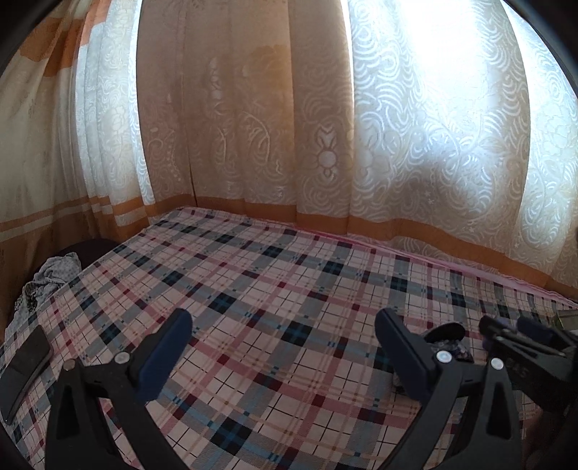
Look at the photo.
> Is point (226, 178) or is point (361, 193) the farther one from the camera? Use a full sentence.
In terms of distance to the camera, between point (226, 178) and point (361, 193) the larger belongs to point (226, 178).
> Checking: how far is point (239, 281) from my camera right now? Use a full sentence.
The camera is separated from point (239, 281) by 24.8 centimeters.
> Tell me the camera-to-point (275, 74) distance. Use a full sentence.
Measured from the camera, point (275, 74) is 23.9 centimeters away.
